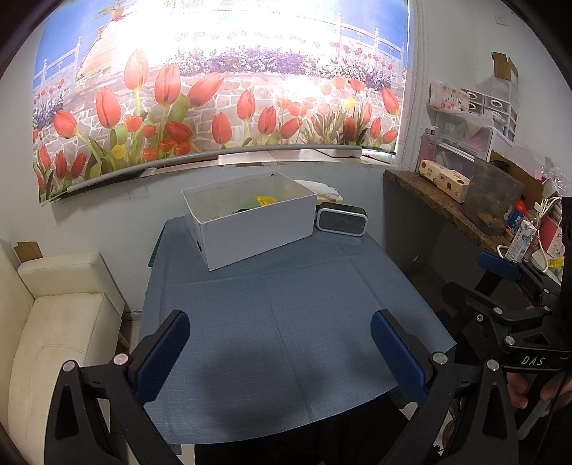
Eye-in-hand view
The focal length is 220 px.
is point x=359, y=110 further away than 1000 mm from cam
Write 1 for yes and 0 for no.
0
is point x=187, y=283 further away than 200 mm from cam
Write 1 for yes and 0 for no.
1
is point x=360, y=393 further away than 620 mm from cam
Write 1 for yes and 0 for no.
0
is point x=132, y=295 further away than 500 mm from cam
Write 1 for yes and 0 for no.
1
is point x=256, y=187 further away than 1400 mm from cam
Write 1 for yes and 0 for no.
0
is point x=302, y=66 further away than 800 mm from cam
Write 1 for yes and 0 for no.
0
